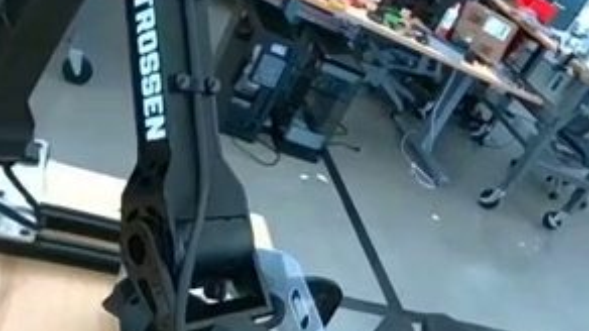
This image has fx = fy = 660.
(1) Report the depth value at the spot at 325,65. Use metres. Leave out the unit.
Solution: 3.05
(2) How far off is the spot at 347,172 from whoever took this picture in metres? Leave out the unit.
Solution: 3.36
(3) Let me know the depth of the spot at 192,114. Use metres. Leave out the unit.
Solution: 0.40
